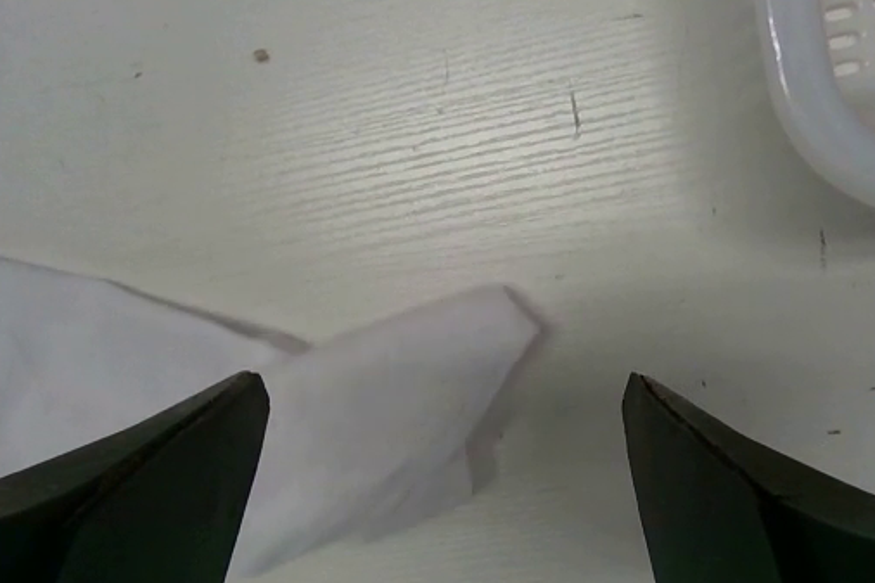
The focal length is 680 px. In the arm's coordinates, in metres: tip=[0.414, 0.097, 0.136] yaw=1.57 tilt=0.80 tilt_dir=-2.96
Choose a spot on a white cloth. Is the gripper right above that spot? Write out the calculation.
White cloth: at (44, 362)
Spot straight below the gripper: (511, 328)
Error right in the image: about -0.212 m
Error up in the image: about -0.022 m
Image right, in the arm's axes = (cos(yaw), sin(yaw)) = (cos(1.57), sin(1.57)) = (0.001, 1.000)
Image up, in the arm's axes = (-sin(yaw), cos(yaw)) = (-1.000, 0.001)
Move = error right * image right + error up * image up = -0.212 * (0.001, 1.000) + (-0.022) * (-1.000, 0.001) = (0.022, -0.212) m
Target = tip + move = (0.414, 0.097) + (0.022, -0.212) = (0.436, -0.115) m
Length of the move = sqrt(0.022^2 + (-0.212)^2) = 0.213 m
Lined up (within 0.02 m)? 0.213 >= 0.02, so no
